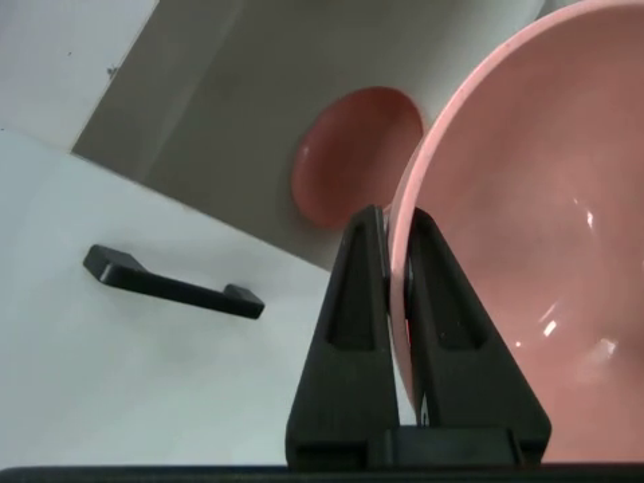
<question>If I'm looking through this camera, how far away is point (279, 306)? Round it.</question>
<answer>33 cm</answer>
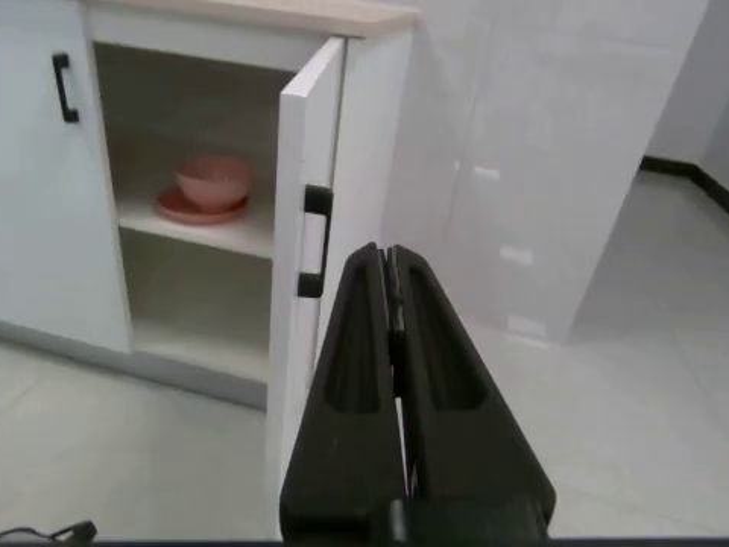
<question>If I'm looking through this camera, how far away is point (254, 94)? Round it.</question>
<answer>119 cm</answer>
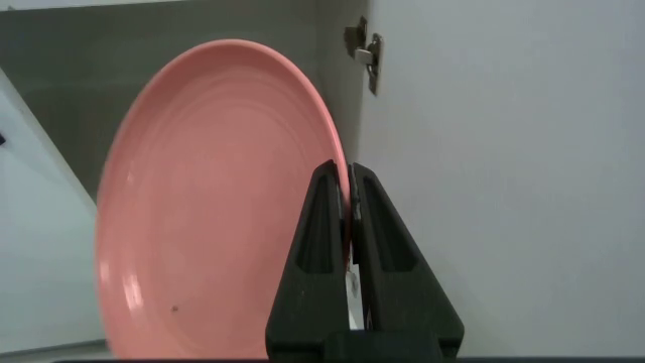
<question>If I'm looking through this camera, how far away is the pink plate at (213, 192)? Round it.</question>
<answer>17 cm</answer>
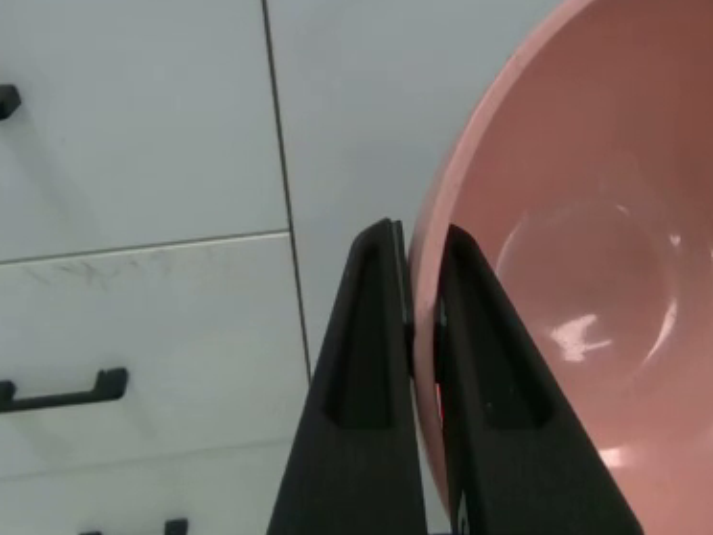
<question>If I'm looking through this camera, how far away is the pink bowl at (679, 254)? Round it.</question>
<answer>17 cm</answer>
